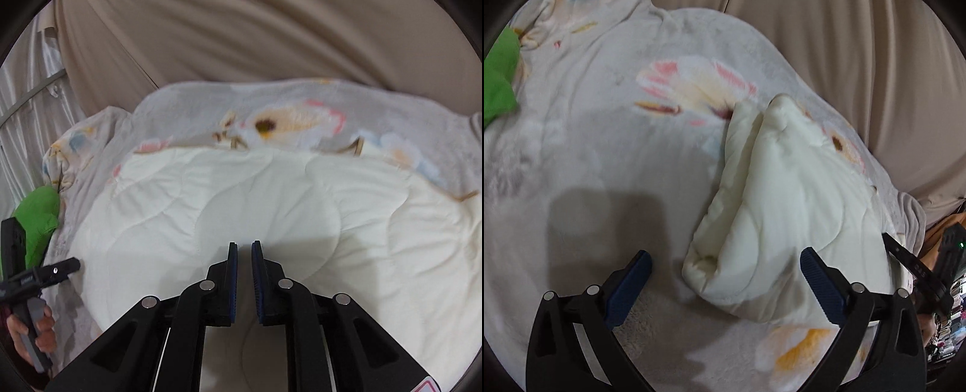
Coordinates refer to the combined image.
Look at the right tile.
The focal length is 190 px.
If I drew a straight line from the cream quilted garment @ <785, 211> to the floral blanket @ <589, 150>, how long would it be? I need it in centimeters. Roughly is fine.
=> It comes to 16 cm.
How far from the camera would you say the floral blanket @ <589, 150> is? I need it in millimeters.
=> The depth is 122 mm.
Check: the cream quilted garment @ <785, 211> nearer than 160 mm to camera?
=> yes
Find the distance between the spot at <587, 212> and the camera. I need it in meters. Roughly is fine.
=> Approximately 0.10 m.
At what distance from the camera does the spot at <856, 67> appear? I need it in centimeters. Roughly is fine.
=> Depth: 27 cm.
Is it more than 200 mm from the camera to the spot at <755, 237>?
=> no
